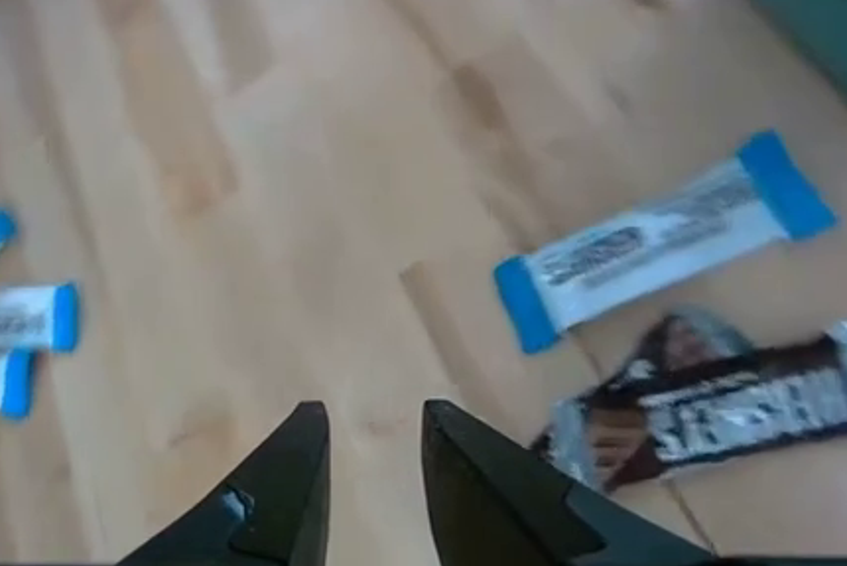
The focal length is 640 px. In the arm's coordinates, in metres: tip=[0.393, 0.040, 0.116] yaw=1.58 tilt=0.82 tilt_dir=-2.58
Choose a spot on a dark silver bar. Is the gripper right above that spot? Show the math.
Dark silver bar: at (727, 413)
Going straight down, the gripper lands at: (543, 479)
Error right in the image ~ 0.054 m
Error up in the image ~ 0.015 m
Image right, in the arm's axes = (cos(yaw), sin(yaw)) = (cos(1.58), sin(1.58)) = (-0.009, 1.000)
Image up, in the arm's axes = (-sin(yaw), cos(yaw)) = (-1.000, -0.009)
Move = error right * image right + error up * image up = 0.054 * (-0.009, 1.000) + 0.015 * (-1.000, -0.009) = (-0.015, 0.054) m
Target = tip + move = (0.393, 0.040) + (-0.015, 0.054) = (0.378, 0.094) m
Distance to move = sqrt((-0.015)**2 + 0.054**2) = 0.056 m
Lined up (within 0.02 m)? 0.056 >= 0.02, so no
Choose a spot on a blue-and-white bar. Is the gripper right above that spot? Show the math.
Blue-and-white bar: at (668, 241)
Going straight down, the gripper lands at: (543, 479)
Error right in the image ~ 0.048 m
Error up in the image ~ 0.069 m
Image right, in the arm's axes = (cos(yaw), sin(yaw)) = (cos(1.58), sin(1.58)) = (-0.009, 1.000)
Image up, in the arm's axes = (-sin(yaw), cos(yaw)) = (-1.000, -0.009)
Move = error right * image right + error up * image up = 0.048 * (-0.009, 1.000) + 0.069 * (-1.000, -0.009) = (-0.069, 0.047) m
Target = tip + move = (0.393, 0.040) + (-0.069, 0.047) = (0.324, 0.087) m
Distance to move = sqrt((-0.069)**2 + 0.047**2) = 0.083 m
Lined up (within 0.02 m)? 0.083 >= 0.02, so no
